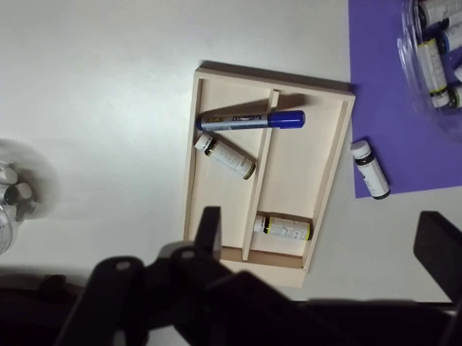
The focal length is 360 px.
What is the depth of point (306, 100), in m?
0.428
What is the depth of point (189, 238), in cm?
52.6
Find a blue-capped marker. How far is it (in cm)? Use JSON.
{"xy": [289, 119], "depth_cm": 39.6}
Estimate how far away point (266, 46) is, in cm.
40.6
